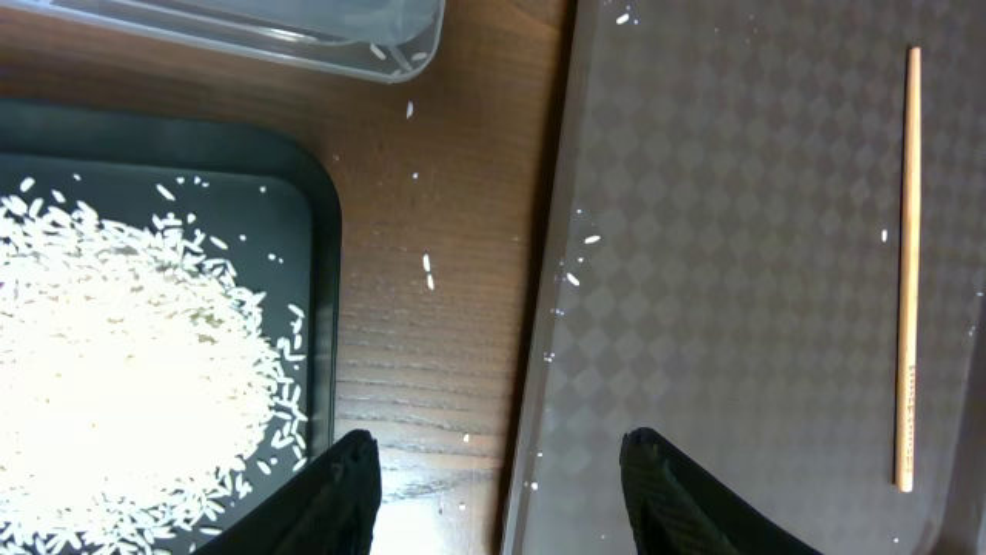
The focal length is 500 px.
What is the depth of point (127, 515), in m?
0.171
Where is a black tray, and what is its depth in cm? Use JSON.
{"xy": [97, 154], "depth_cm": 16.0}
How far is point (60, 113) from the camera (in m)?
0.156
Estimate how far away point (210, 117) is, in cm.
17.3
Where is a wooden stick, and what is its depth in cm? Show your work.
Location: (912, 116)
Edge pixels: (903, 491), (915, 48)
Size in the image = √((915 - 903)² + (491 - 48)²) = 443 px
Actual size ≈ 24.2 cm
Distance from the camera = focal length × actual size / size in the image = 500 × 24.2 / 443 = 27.3 cm
